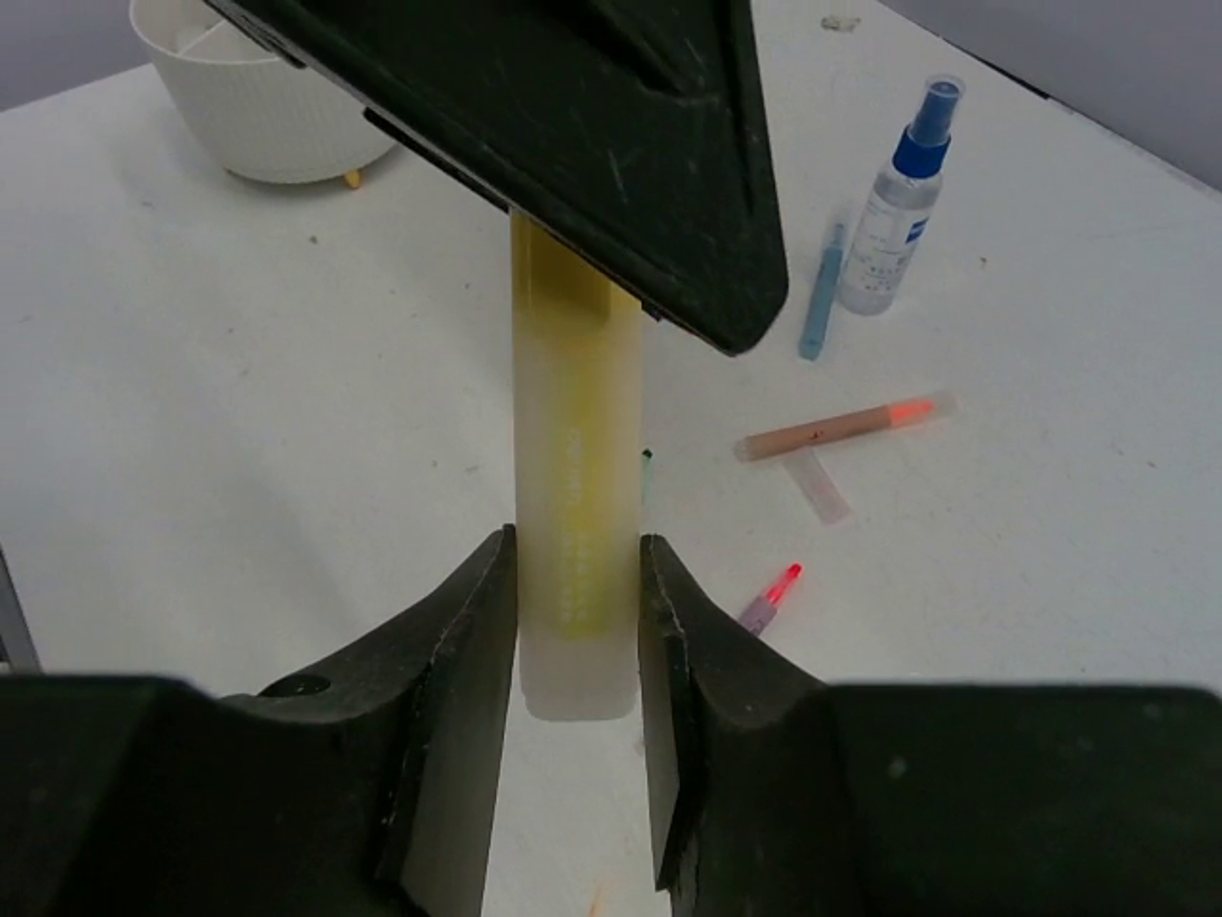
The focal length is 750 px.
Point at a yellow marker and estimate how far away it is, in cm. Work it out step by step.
Location: (575, 319)
Endpoints: (517, 467), (641, 466)
Apparent size = √((641 − 517)² + (467 − 466)²) = 124 px
Real size ≈ 2.2 cm
Depth = focal length × real size / apparent size = 750 × 2.2 / 124 = 13.3 cm
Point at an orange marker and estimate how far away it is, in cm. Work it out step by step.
Location: (909, 411)
Endpoints: (735, 451), (953, 402)
Apparent size = √((953 − 735)² + (451 − 402)²) = 223 px
Real size ≈ 12.0 cm
Depth = focal length × real size / apparent size = 750 × 12.0 / 223 = 40.4 cm
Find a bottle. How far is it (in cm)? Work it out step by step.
Location: (905, 191)
Endpoints: (858, 312), (950, 77)
Apparent size = √((950 − 858)² + (312 − 77)²) = 252 px
Real size ≈ 12.8 cm
Depth = focal length × real size / apparent size = 750 × 12.8 / 252 = 38.1 cm
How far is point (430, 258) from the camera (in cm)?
45.0
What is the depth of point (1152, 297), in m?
0.437
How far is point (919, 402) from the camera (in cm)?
38.8
